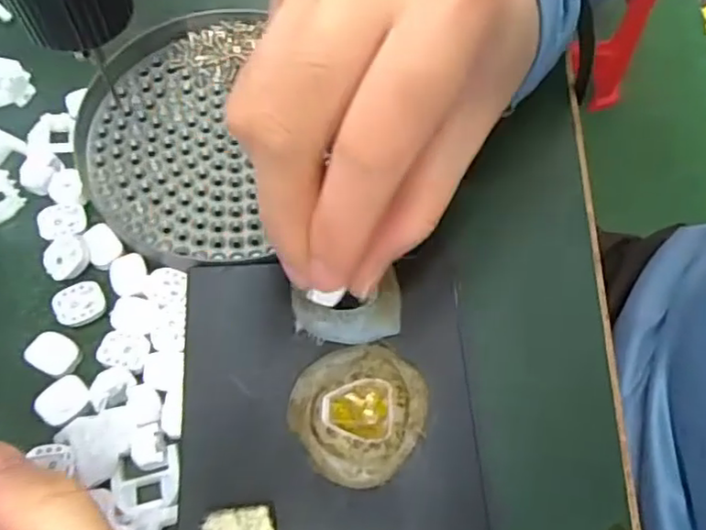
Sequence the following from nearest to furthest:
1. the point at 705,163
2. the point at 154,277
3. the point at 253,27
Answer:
the point at 154,277
the point at 253,27
the point at 705,163

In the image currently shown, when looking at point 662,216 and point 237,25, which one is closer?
point 237,25

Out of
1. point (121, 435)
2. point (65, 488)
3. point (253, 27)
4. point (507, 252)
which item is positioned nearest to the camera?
point (65, 488)

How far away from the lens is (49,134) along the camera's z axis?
249 mm

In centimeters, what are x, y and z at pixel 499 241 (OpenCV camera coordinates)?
(7.0, -1.1, 30.1)

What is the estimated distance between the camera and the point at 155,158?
0.243 m

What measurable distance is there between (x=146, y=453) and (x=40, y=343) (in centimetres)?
5.7

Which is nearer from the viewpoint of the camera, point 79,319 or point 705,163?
point 79,319

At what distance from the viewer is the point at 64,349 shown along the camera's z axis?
215 mm

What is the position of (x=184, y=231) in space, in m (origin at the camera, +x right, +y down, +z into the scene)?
(-0.062, -0.012, 0.230)

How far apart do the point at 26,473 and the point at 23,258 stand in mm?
104

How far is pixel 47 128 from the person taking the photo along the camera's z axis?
0.249 metres

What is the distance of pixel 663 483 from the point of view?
0.291 meters

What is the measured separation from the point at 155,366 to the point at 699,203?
4.181 feet

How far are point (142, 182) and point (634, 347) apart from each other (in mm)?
278

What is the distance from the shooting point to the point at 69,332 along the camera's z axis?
0.219 metres

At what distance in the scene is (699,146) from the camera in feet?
4.004

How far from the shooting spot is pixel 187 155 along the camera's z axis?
24.4 cm

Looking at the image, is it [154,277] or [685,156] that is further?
[685,156]

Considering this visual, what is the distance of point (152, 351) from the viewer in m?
0.215

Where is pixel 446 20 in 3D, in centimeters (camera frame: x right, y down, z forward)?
(2.1, -5.6, 14.2)

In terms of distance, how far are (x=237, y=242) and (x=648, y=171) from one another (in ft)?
3.958

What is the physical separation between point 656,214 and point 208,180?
1205mm
